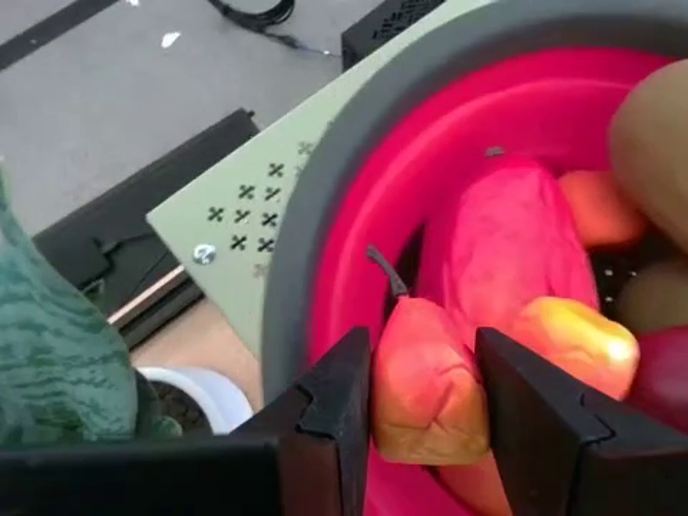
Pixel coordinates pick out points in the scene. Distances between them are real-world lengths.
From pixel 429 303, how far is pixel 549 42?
3.76 inches

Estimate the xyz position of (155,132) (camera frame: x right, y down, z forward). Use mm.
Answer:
(-514, -344, 1317)

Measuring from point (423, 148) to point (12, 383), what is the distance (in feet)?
0.524

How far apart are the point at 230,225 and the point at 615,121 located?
15.0 centimetres

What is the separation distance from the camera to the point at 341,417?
64mm

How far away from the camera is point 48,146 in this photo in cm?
131.6

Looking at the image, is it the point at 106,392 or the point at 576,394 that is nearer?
the point at 576,394

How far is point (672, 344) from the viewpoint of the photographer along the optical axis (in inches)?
4.26

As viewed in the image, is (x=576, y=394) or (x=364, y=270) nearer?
(x=576, y=394)

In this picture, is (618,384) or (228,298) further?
(228,298)

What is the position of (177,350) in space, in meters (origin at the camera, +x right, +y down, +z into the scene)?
(-0.118, 0.066, 0.338)

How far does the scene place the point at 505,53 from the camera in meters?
0.138

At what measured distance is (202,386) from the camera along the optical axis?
304 mm

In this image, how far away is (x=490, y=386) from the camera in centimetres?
9.1

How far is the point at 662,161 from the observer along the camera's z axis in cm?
12.9

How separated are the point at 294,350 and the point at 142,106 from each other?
4.637 ft

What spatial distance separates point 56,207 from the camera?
126.8cm
